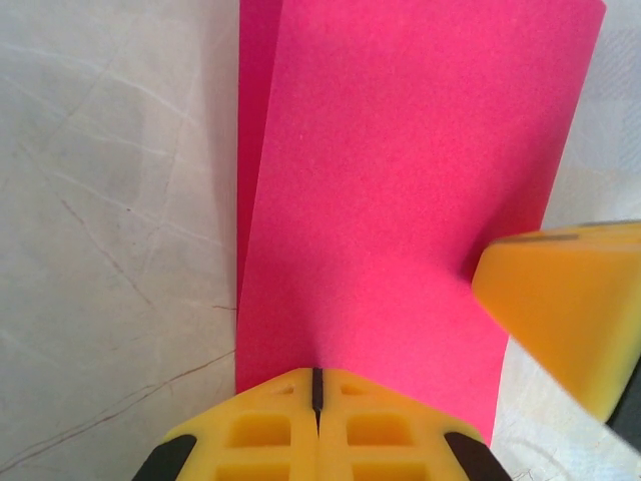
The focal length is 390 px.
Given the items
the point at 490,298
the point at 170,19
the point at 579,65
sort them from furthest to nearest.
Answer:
the point at 579,65, the point at 490,298, the point at 170,19

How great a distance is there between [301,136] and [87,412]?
6.4cm

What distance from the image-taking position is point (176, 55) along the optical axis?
0.06m

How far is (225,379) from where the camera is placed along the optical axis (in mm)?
82

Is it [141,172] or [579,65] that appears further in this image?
[579,65]

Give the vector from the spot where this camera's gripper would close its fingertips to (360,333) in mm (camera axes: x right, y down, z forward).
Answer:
(10, -13, 4)

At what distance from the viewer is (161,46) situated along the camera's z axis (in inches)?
2.48

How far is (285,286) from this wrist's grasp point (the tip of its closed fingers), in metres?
0.03

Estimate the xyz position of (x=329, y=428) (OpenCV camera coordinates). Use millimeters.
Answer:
(2, 31, 64)

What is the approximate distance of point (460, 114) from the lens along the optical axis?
100 mm

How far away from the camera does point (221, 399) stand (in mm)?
82

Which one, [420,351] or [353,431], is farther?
[420,351]

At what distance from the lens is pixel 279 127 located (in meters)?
0.08

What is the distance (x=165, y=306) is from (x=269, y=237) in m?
0.02

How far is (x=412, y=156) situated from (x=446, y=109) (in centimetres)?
1.6

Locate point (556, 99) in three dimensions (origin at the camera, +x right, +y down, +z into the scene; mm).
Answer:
(75, -44, 121)

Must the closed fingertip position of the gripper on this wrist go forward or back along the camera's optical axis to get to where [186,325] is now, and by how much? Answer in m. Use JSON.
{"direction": "back", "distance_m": 0.018}

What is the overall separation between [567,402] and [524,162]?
5.23 inches

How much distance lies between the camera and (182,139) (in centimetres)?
6.8

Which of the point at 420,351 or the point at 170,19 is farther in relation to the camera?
the point at 420,351

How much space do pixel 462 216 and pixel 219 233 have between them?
68 mm

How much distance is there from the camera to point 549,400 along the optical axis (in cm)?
17.3

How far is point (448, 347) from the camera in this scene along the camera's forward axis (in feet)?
0.38

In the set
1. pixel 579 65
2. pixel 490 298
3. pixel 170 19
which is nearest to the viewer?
pixel 170 19

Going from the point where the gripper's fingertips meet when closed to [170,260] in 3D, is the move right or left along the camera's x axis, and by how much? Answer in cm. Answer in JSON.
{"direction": "left", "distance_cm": 2.7}

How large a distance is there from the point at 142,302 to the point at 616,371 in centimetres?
8.7

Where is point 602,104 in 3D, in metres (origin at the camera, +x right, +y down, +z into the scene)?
(0.108, -0.052, 0.147)
